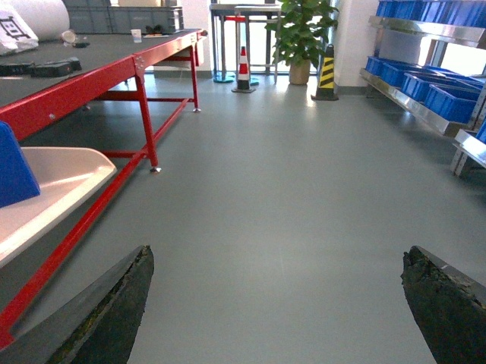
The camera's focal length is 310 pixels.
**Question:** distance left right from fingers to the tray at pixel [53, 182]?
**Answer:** Close to 9.0 inches left.

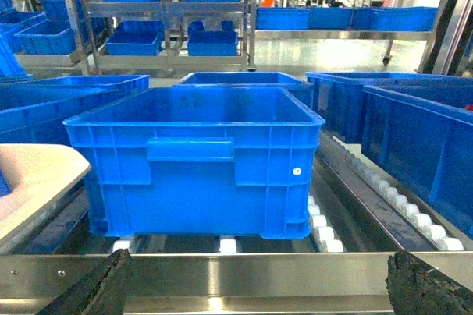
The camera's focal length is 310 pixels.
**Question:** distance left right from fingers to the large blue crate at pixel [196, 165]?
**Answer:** Close to 2.1 inches left.

